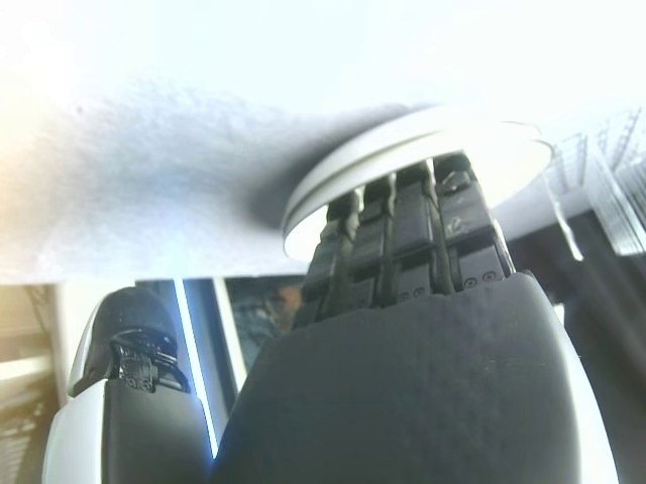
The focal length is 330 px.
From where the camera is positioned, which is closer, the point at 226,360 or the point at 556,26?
the point at 556,26

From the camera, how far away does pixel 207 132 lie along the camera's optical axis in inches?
6.42

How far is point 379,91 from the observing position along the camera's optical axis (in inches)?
6.96

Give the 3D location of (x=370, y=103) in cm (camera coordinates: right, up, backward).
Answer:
(1.4, 8.5, -18.4)

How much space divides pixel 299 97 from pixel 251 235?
159 millimetres

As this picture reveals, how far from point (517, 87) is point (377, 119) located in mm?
99

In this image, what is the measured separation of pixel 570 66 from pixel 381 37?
15.1 cm

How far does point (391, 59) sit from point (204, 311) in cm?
62.2

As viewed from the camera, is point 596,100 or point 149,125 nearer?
point 149,125

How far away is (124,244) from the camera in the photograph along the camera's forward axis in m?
0.237

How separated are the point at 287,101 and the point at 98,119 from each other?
8.0 cm

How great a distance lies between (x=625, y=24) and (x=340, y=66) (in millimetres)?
180

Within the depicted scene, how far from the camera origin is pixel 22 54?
10.1 centimetres

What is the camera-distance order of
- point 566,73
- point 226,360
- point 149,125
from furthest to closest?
point 226,360, point 566,73, point 149,125

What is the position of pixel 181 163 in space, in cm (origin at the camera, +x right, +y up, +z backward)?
(-8.8, 5.0, -17.8)

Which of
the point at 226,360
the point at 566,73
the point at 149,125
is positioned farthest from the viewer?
the point at 226,360

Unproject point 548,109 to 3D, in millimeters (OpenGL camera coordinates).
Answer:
(159, 116, -258)

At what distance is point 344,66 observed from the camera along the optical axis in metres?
0.153

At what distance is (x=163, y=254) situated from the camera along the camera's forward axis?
0.892 feet

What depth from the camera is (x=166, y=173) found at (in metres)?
0.181

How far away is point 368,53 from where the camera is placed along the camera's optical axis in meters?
0.151

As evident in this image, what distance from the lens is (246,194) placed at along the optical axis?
22.8 centimetres

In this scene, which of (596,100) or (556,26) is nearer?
(556,26)
